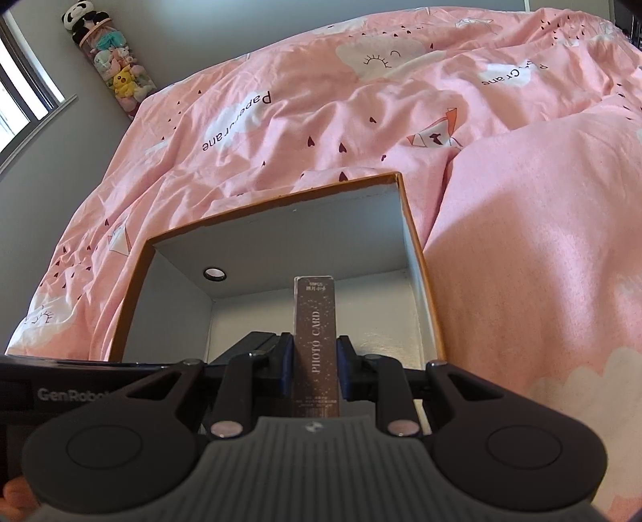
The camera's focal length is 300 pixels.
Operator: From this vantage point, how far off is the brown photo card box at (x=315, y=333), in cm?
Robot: 14.1 centimeters
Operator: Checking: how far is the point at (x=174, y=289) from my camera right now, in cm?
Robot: 26.4 centimeters
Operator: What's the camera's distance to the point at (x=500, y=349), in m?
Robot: 0.157 meters
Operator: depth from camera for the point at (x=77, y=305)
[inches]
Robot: 14.9 inches
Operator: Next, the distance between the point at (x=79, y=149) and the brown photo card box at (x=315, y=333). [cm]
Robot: 187.2 centimeters
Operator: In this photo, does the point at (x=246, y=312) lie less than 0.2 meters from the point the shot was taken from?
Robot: no
